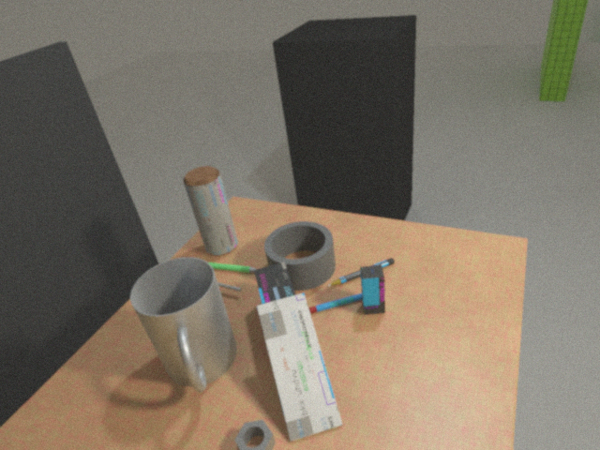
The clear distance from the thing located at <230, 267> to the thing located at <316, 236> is 1.2 cm.
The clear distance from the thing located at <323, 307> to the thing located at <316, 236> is 3.7 cm.
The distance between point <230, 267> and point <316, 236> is 13.5 cm.
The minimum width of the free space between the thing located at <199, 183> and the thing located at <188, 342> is 14.2 cm.
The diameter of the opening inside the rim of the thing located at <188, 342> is 8.6 cm.
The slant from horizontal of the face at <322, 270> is 90 degrees.
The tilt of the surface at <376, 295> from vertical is 0 degrees.
